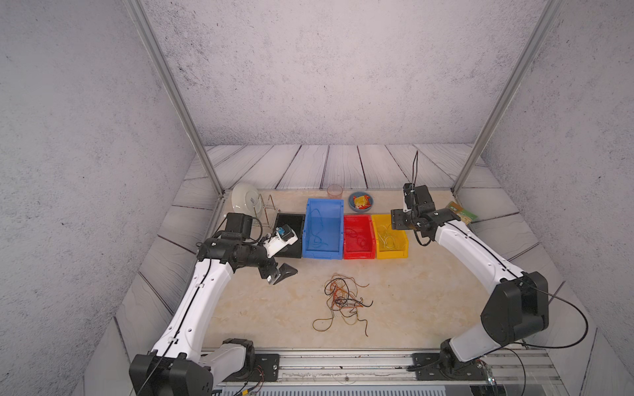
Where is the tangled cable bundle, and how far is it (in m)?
(341, 290), 0.882 m
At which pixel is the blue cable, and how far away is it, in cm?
(321, 219), 110.9 cm
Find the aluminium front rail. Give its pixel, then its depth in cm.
(382, 368), 75.6 cm
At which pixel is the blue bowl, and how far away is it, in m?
(357, 194), 1.162 m
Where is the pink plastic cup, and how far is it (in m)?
(336, 192), 1.153 m
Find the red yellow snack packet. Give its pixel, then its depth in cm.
(362, 202), 113.3 cm
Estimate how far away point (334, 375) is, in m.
0.735
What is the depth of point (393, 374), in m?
0.735
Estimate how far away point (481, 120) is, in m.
0.993
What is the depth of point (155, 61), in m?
0.802
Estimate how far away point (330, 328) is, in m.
0.820
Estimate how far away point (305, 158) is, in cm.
113.2
